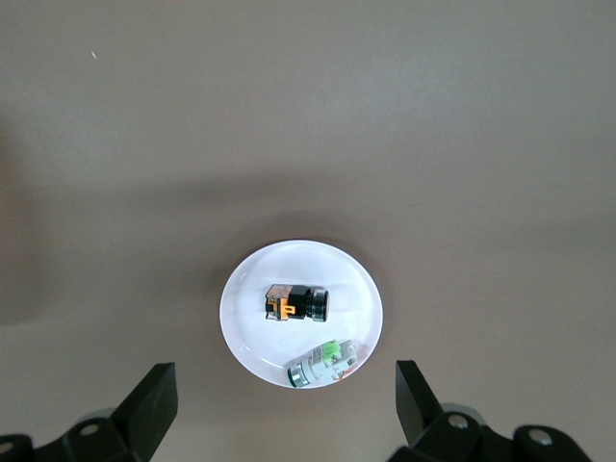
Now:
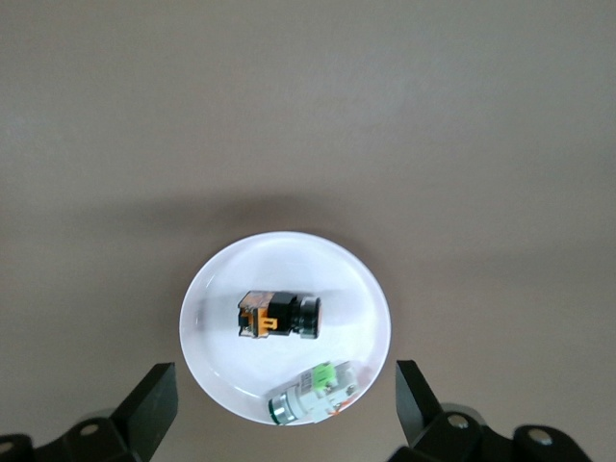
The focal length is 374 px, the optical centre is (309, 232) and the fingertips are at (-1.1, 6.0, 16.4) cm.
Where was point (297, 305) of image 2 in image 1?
[310, 296]
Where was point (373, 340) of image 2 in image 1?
[370, 324]
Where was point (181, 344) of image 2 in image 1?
[221, 325]
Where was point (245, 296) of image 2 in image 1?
[270, 289]
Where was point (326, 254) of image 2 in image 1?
[334, 257]
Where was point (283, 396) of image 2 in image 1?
[299, 365]
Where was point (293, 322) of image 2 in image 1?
[307, 309]
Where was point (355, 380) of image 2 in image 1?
[355, 354]
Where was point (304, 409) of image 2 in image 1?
[315, 375]
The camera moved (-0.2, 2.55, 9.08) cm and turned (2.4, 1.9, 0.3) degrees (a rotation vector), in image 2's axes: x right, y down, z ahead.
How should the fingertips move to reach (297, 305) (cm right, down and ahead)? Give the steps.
Match in image 1: (310, 296)
Lens distortion: small
Without the rotation = (310, 296) rotated by (-2.4, -1.9, -0.3) degrees = (298, 312)
Shift in y = 312 - 305 = 7 px, too small to triangulate
Estimated depth ≈ 30.7 cm
Right of the camera = (x - centre x) × depth / focal length = (297 - 309) × 30.7 / 374 = -1.0 cm
Down from the camera = (y - centre y) × depth / focal length = (305 - 232) × 30.7 / 374 = 6.0 cm
From the fingertips = (right, down, depth) - fingertips = (-1.0, 6.0, 30.7) - (-1.1, 6.0, 16.4) = (0.1, 0.0, 14.3) cm
Between the fingers? no
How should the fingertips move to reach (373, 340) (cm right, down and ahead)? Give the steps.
Match in image 1: (370, 324)
Lens distortion: small
Without the rotation = (370, 324) rotated by (-2.4, -1.9, -0.3) degrees = (358, 340)
Shift in x = 358 - 373 = -15 px
Pixels from centre = 358 - 309 = 49 px
Depth = (focal length × move right - pixels from centre × move ahead) / shift = (374 × (-0.2) - 49 × 9.08) / (-15) = (-74.8 - 444.92) / (-15) = -519.72 / (-15) = 34.6 cm
Right of the camera = (x - centre x) × depth / focal length = (373 - 309) × 34.6 / 374 = 5.9 cm
Down from the camera = (y - centre y) × depth / focal length = (340 - 232) × 34.6 / 374 = 10.0 cm
From the fingertips = (right, down, depth) - fingertips = (5.9, 10.0, 34.6) - (-1.1, 6.0, 16.4) = (7.0, 4.0, 18.2) cm
Between the fingers? no
